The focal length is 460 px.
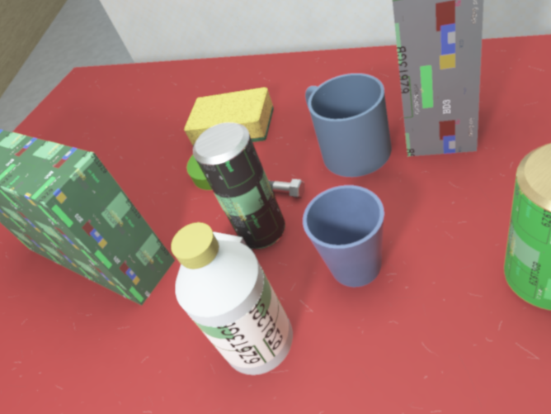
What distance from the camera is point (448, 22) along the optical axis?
389 mm

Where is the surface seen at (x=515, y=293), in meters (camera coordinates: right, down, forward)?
(0.192, 0.069, 0.379)

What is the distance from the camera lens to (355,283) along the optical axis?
1.377ft

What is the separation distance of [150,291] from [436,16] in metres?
0.38

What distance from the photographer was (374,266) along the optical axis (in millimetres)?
407

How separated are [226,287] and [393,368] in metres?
0.15

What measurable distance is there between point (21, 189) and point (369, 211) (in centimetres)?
29.8

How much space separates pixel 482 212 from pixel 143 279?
0.34 m

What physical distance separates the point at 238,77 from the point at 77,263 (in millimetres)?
387

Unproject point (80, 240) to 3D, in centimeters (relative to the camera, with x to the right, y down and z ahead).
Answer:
(-17.0, 3.0, 39.5)

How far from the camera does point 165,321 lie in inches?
18.01

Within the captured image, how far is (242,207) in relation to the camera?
43.0 cm

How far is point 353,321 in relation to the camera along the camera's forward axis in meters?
0.40

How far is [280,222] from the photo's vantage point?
1.557ft

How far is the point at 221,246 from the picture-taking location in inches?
12.78

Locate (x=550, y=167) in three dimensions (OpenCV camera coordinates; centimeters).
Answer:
(17.7, -2.6, 30.4)

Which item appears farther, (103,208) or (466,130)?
(466,130)

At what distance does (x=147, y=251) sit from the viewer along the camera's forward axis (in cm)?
46.6

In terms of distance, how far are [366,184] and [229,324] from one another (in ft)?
0.79

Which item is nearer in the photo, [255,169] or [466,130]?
[255,169]
